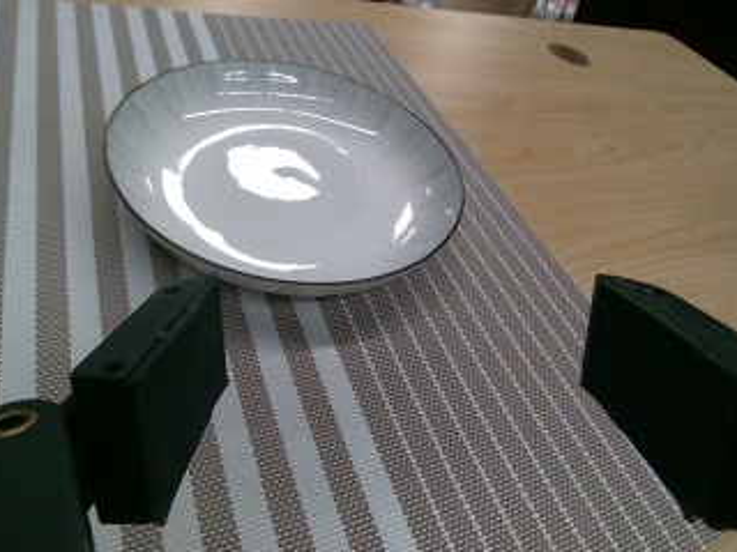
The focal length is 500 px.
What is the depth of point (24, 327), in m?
0.193
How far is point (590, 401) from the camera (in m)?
0.231
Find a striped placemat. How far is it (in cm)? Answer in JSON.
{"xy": [411, 433], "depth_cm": 20.1}
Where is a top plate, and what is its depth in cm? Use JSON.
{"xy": [284, 178], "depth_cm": 27.8}
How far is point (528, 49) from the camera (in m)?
0.518
